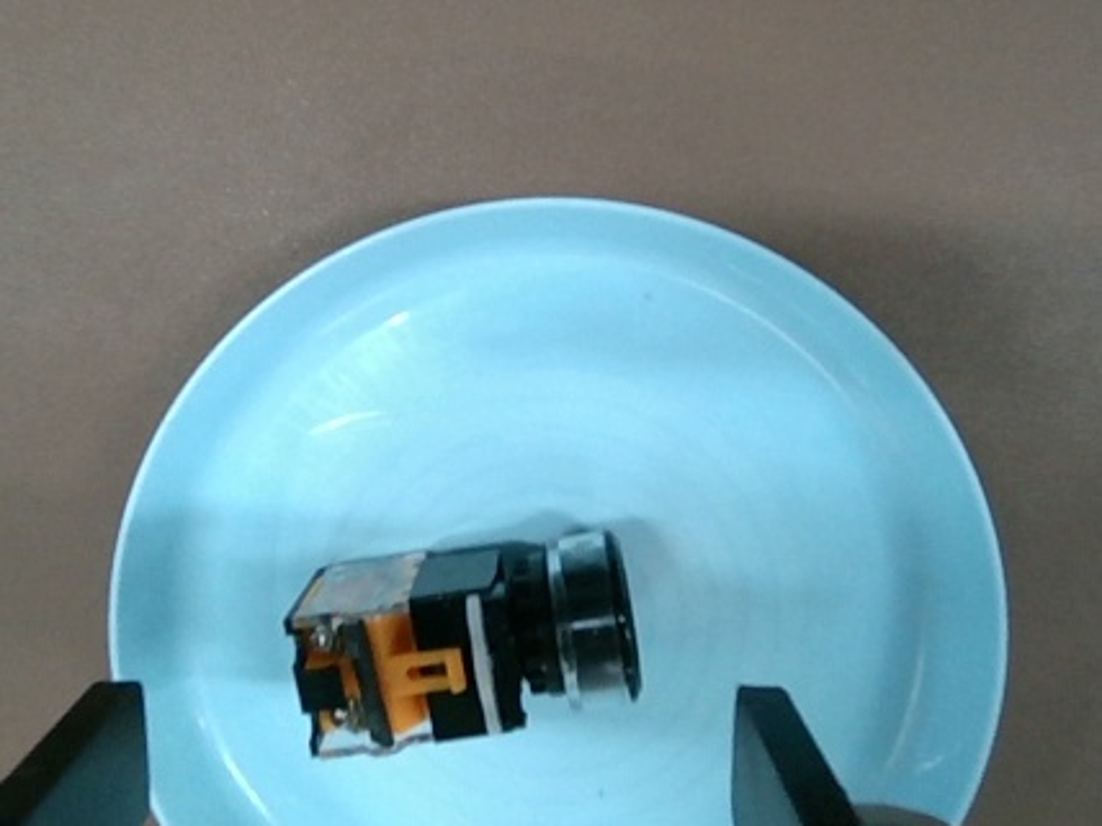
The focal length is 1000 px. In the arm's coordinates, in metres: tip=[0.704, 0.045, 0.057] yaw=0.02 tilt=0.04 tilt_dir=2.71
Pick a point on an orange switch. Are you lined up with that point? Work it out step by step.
Orange switch: pixel (457, 647)
Going straight down, the gripper lands at: (453, 680)
Offset right in the image ≈ 0.001 m
Offset up in the image ≈ 0.006 m
Image right, in the arm's axes = (cos(yaw), sin(yaw)) = (cos(0.02), sin(0.02)) = (1.000, 0.020)
Image up, in the arm's axes = (-sin(yaw), cos(yaw)) = (-0.020, 1.000)
Move = offset right × image right + offset up × image up = 0.001 × (1.000, 0.020) + 0.006 × (-0.020, 1.000) = (0.001, 0.006) m
New position = tip + move = (0.704, 0.045) + (0.001, 0.006) = (0.705, 0.051) m
Length of the move = √(0.001² + 0.006²) = 0.006 m
Lined up (within 0.02 m)? 0.006 < 0.02, so yes
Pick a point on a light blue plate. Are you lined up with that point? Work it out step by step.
Light blue plate: pixel (572, 382)
Going straight down, the gripper lands at: (453, 680)
Offset right in the image ≈ 0.024 m
Offset up in the image ≈ 0.054 m
Image right, in the arm's axes = (cos(yaw), sin(yaw)) = (cos(0.02), sin(0.02)) = (1.000, 0.020)
Image up, in the arm's axes = (-sin(yaw), cos(yaw)) = (-0.020, 1.000)
Move = offset right × image right + offset up × image up = 0.024 × (1.000, 0.020) + 0.054 × (-0.020, 1.000) = (0.023, 0.054) m
New position = tip + move = (0.704, 0.045) + (0.023, 0.054) = (0.727, 0.099) m
Length of the move = √(0.023² + 0.054²) = 0.059 m
Lined up (within 0.02 m)? 0.059 ≥ 0.02, so no
